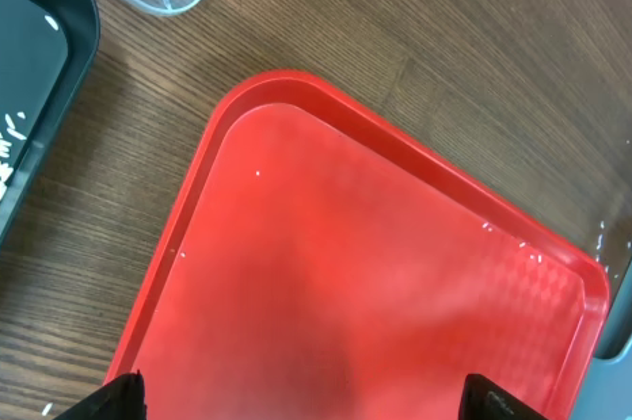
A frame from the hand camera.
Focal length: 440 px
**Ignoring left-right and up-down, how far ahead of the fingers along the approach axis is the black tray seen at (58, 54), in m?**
About 0.13 m.

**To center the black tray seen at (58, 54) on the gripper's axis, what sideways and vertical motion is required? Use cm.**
10 cm left, 6 cm up.

